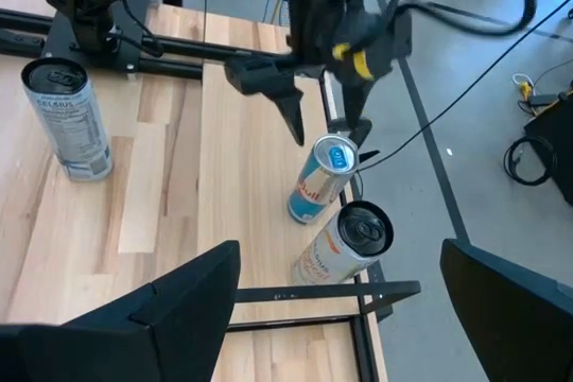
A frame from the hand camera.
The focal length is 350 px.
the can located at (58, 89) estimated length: 6.1 inches.
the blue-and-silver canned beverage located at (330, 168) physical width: 1.9 inches.
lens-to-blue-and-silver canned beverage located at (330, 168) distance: 14.1 inches.
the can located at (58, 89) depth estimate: 13.1 inches.
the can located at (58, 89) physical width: 2.2 inches.
